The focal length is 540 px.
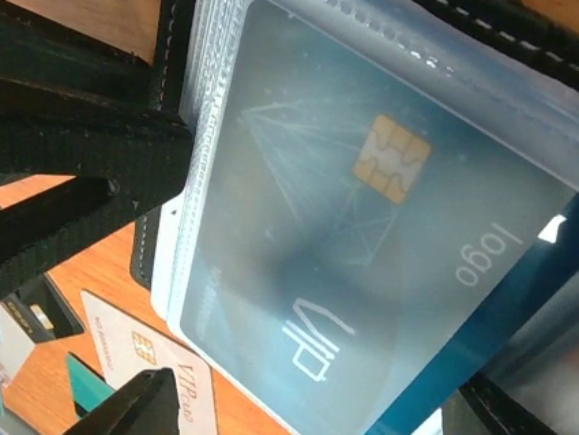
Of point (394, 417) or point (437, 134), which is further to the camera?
point (394, 417)

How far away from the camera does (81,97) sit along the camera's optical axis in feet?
0.26

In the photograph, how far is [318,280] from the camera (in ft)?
0.30

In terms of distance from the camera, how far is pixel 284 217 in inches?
3.51

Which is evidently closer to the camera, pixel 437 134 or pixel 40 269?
pixel 437 134

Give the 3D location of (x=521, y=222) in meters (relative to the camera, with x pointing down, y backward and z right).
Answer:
(0.001, -0.065, 0.029)

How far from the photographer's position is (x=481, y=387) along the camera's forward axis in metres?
0.08

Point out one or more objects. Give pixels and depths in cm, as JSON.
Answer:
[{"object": "blue card", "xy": [337, 199], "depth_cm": 8.0}]

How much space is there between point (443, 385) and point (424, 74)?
0.05 m

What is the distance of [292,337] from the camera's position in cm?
10.4

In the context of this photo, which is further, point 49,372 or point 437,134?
point 49,372

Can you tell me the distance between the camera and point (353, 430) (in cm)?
10.7

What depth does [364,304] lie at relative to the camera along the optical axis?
0.288 feet

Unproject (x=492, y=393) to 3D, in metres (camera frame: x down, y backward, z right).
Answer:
(0.027, -0.080, 0.031)

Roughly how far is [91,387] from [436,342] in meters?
0.17

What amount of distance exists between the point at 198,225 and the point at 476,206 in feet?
0.18

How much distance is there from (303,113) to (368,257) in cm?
2.4

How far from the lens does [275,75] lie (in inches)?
3.00
